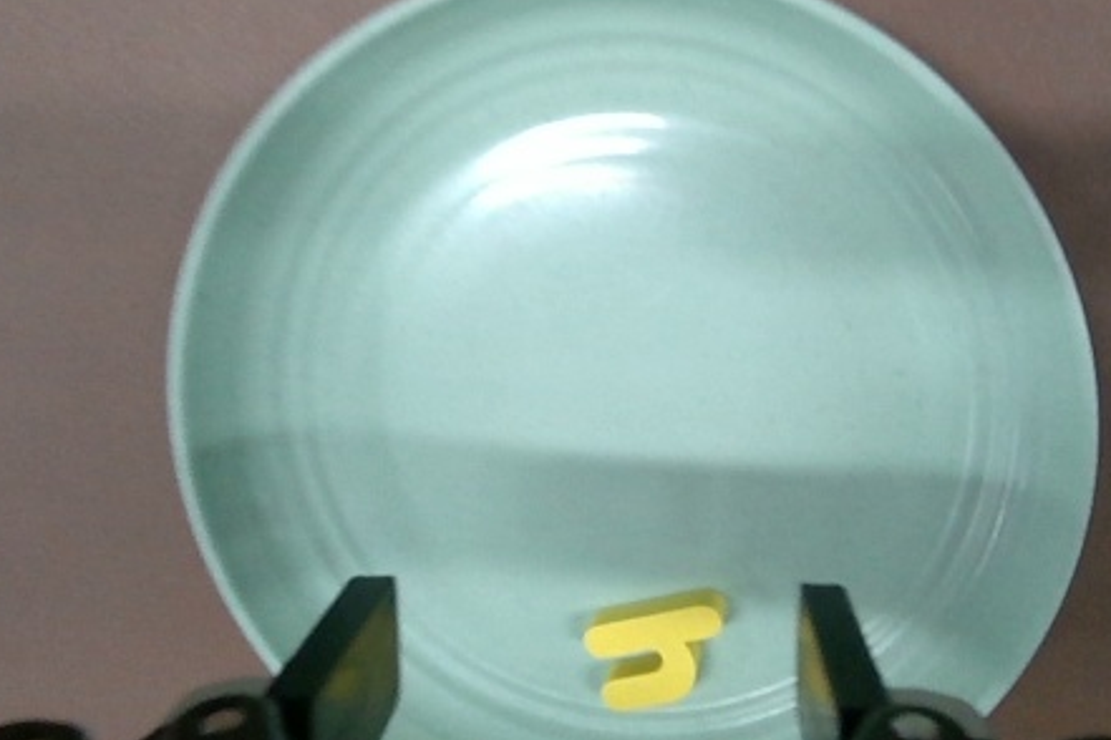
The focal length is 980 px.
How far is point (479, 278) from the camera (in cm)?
22.8
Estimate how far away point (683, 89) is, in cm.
21.0
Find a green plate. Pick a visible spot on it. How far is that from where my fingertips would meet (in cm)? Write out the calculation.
Where the fingertips would meet: at (596, 653), depth ~ 16.4 cm
Green plate: at (600, 300), depth ~ 22.5 cm
Forward = object depth - fingertip depth = 22.5 - 16.4 = 6.1 cm
Right of the fingertips ~ -0.3 cm
Down from the fingertips ~ -5.9 cm
Total distance = sqrt(forward**2 + right**2 + down**2) = sqrt(6.1**2 + (-0.3)**2 + (-5.9)**2) = 8.5 cm
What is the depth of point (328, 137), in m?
0.215
